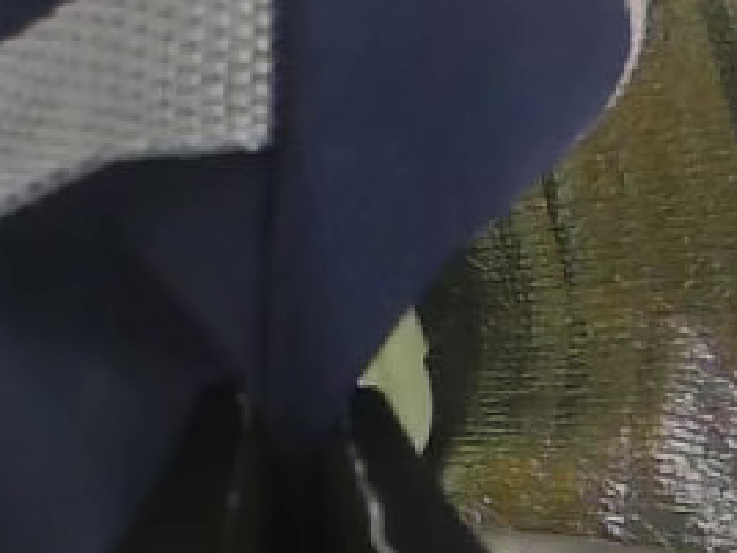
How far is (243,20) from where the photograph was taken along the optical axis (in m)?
0.10

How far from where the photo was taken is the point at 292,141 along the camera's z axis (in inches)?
4.20

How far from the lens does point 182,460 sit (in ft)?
0.37

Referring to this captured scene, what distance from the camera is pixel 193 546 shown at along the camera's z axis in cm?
9.8

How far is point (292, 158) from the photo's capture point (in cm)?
10.7

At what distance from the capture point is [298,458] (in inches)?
4.33

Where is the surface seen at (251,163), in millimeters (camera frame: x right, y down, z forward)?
(-9, -9, 108)

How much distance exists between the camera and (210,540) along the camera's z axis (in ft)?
0.33

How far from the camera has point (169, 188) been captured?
0.373 ft

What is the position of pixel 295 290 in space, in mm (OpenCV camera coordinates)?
(-6, 1, 109)

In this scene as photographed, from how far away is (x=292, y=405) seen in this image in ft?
0.36
